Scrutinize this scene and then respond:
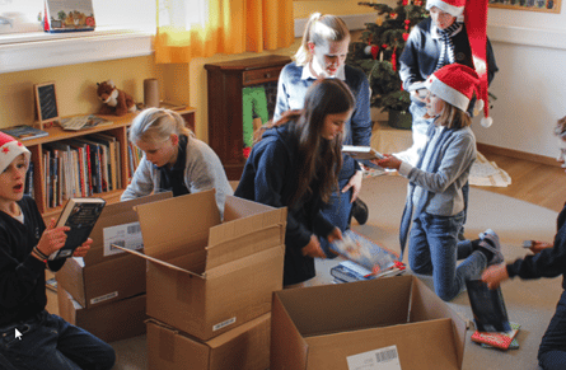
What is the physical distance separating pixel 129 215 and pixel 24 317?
0.51 m

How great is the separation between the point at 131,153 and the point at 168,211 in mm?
1739

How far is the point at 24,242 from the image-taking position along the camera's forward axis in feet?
7.52

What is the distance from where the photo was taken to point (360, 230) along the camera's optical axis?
387cm

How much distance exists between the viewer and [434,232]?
10.1ft

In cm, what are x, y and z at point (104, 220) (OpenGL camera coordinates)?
(-64, -13, -254)

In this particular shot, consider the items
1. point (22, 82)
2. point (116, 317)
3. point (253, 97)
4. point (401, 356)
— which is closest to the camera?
point (401, 356)

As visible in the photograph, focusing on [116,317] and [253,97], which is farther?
[253,97]

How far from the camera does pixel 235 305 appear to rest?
2.36m

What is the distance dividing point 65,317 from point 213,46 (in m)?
2.05

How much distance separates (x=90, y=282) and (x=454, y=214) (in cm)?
156

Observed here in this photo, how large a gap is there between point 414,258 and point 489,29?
255cm

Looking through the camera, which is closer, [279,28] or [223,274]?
[223,274]

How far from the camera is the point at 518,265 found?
7.97 ft

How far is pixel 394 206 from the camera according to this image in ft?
13.9

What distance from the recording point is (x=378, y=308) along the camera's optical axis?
250 centimetres

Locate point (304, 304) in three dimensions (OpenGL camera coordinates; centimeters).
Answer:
(8, -42, -241)

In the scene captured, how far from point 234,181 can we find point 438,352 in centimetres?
255

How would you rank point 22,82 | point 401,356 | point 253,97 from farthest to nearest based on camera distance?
1. point 253,97
2. point 22,82
3. point 401,356

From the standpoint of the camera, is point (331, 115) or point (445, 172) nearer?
point (331, 115)

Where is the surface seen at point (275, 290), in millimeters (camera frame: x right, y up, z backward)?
(-26, -373, -2448)

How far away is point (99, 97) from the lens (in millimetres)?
4058

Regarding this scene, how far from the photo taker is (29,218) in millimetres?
2401
